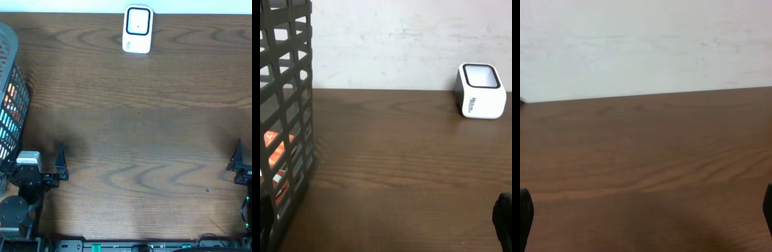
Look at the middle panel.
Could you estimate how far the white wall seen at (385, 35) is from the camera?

53.9 centimeters.

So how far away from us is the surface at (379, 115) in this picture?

48.9 centimeters.

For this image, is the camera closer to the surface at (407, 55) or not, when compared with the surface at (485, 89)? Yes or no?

No.

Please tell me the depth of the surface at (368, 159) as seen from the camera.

36.9 centimeters.

